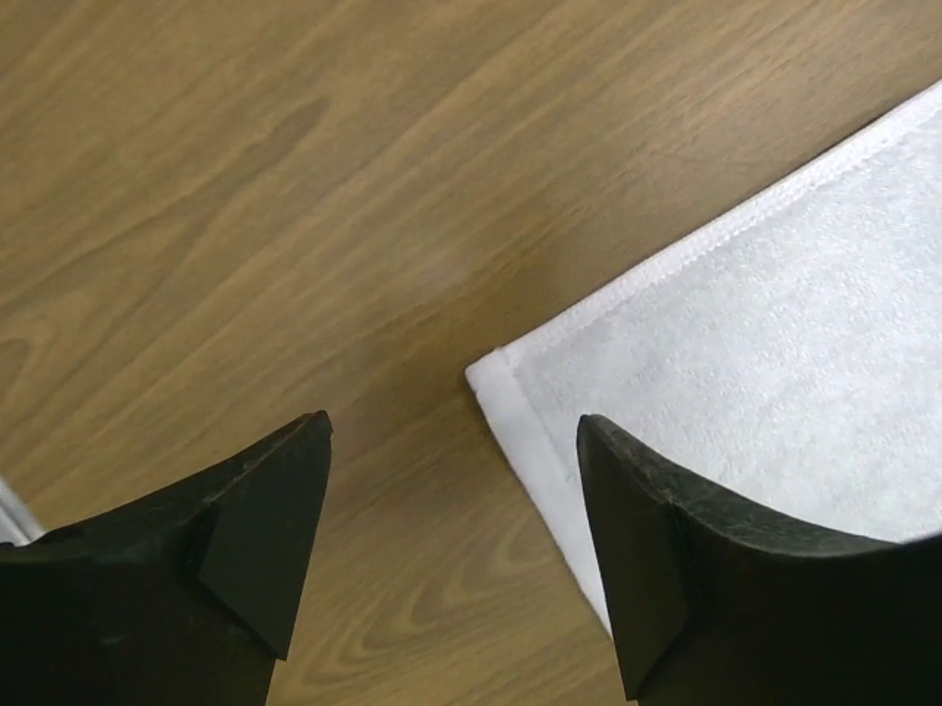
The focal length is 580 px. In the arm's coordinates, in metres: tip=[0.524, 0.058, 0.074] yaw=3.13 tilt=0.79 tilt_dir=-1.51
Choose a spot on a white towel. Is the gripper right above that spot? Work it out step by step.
White towel: at (767, 352)
Going straight down, the gripper lands at: (468, 393)
Error right in the image: about 0.101 m
Error up in the image: about 0.013 m
Image right, in the arm's axes = (cos(yaw), sin(yaw)) = (cos(3.13), sin(3.13)) = (-1.000, 0.012)
Image up, in the arm's axes = (-sin(yaw), cos(yaw)) = (-0.012, -1.000)
Move = error right * image right + error up * image up = 0.101 * (-1.000, 0.012) + 0.013 * (-0.012, -1.000) = (-0.101, -0.012) m
Goal = tip + move = (0.524, 0.058) + (-0.101, -0.012) = (0.423, 0.046) m
Length of the move = sqrt((-0.101)^2 + (-0.012)^2) = 0.102 m
Lined up (within 0.02 m)? 0.102 >= 0.02, so no
